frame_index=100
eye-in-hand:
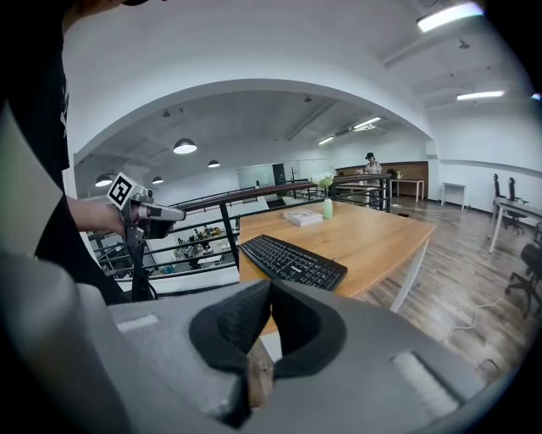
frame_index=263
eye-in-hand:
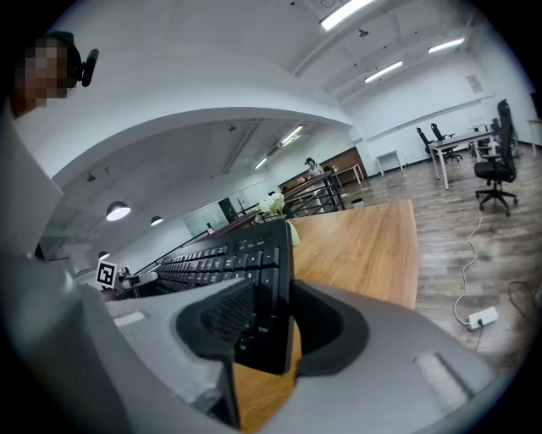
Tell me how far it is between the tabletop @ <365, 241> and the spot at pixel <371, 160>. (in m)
approx 5.30 m
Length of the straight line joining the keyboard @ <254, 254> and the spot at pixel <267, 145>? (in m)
I'd say 6.38 m.
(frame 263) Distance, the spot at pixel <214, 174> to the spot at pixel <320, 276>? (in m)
The distance is about 6.27 m.
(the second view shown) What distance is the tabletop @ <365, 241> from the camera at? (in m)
0.42 m from the camera.
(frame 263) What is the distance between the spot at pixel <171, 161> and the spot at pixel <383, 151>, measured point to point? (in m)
It comes to 7.07 m.
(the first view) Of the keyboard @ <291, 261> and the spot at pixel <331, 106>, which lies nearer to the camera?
The nearer one is the keyboard @ <291, 261>.
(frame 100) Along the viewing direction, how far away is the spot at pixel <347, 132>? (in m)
It's roughly 4.38 m from the lens.
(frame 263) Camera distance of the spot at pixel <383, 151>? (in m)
Around 3.39 m.
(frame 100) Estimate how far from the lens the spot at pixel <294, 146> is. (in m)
Somewhere near 5.83 m.
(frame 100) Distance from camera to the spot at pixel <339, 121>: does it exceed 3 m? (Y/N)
Y
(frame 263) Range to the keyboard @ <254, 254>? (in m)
Close to 0.12 m.
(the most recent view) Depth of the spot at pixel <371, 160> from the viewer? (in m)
Roughly 3.85 m from the viewpoint.
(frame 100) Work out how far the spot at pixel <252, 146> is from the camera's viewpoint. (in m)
Its depth is about 5.39 m.
